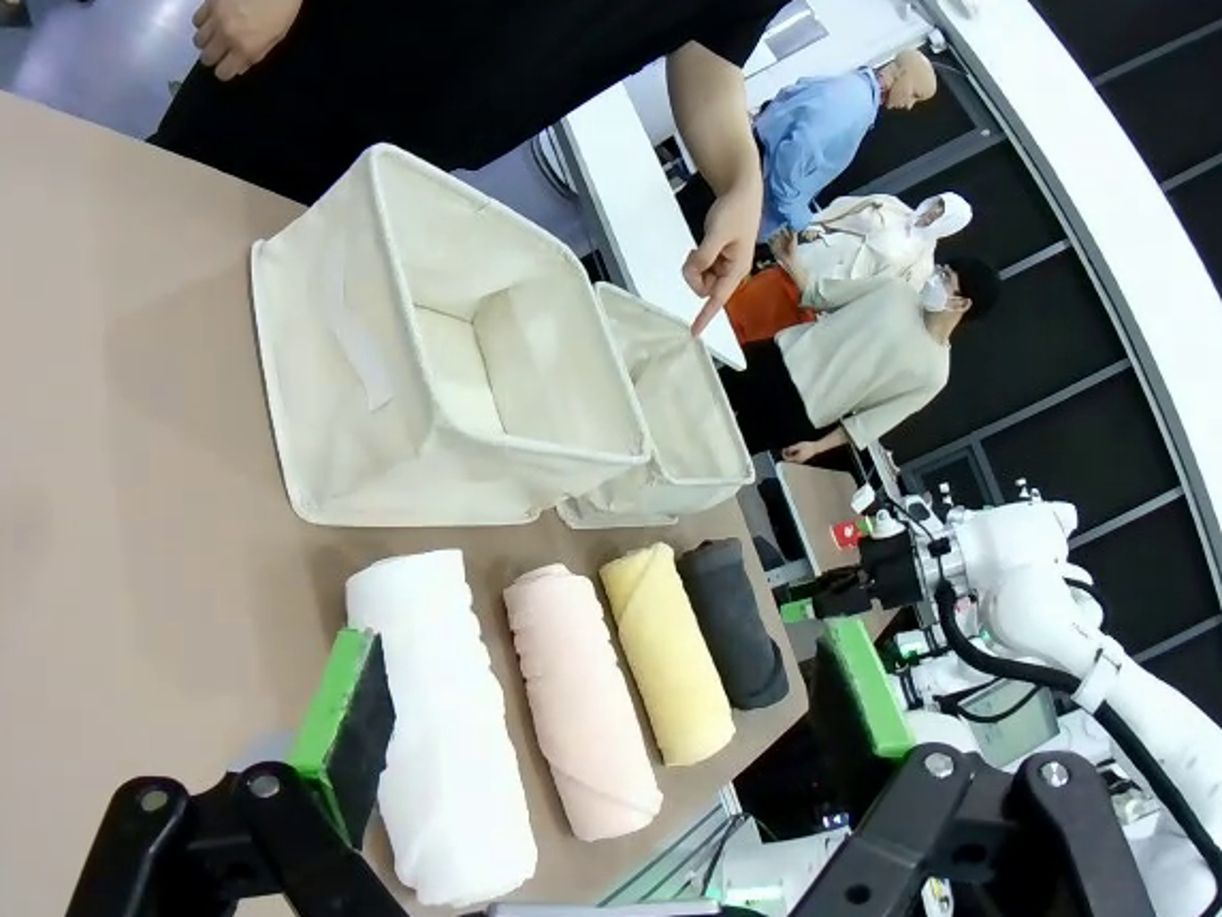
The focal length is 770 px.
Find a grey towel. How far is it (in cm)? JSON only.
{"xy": [713, 576], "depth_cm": 87.5}
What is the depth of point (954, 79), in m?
3.601
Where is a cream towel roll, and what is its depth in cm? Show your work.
Position in the image: (585, 721)
Edge pixels: (533, 716), (626, 687)
Size in the image = √((626 - 533)² + (716 - 687)²) = 97 px
Real size ≈ 7.4 cm
Depth = focal length · real size / size in the image = 770 · 7.4 / 97 = 58.7 cm
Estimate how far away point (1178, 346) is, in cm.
290.8
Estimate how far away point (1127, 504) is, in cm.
316.0
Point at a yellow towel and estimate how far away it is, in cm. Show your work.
Position in the image: (651, 610)
Edge pixels: (631, 552), (705, 756)
Size in the image = √((705 - 631)² + (756 - 552)²) = 217 px
Real size ≈ 20.9 cm
Depth = focal length · real size / size in the image = 770 · 20.9 / 217 = 74.2 cm
